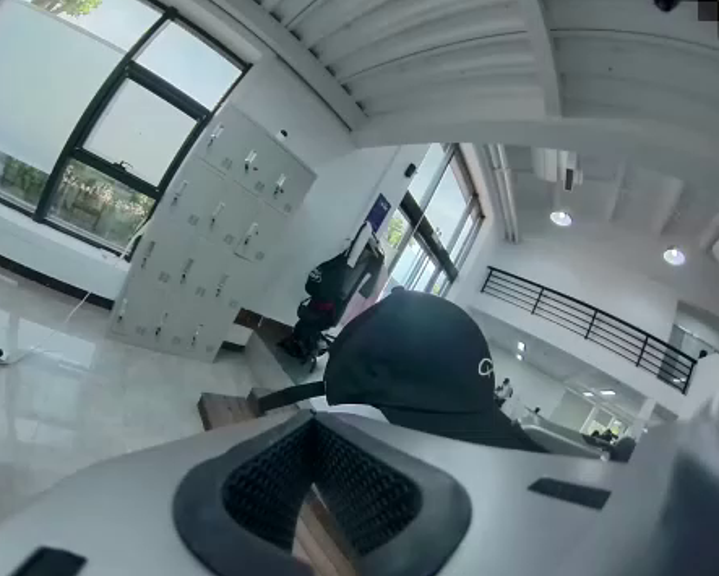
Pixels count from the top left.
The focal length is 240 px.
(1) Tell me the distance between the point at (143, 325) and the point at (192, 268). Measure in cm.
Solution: 56 cm
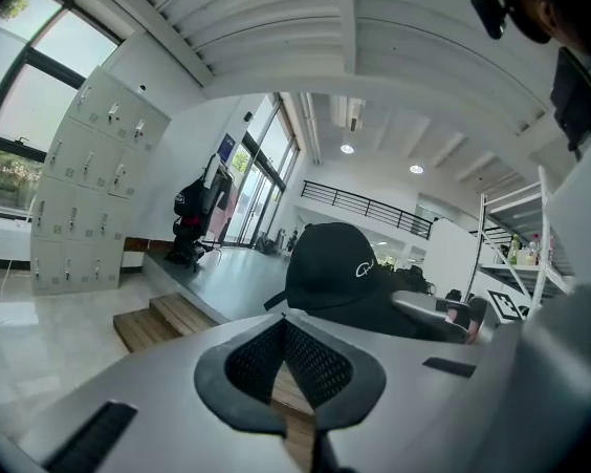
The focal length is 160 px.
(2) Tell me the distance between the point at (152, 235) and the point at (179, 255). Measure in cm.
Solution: 56 cm
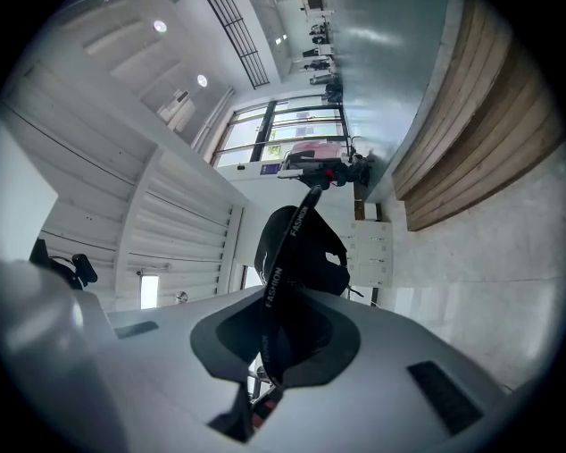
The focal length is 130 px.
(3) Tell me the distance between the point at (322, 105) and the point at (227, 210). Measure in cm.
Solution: 460 cm
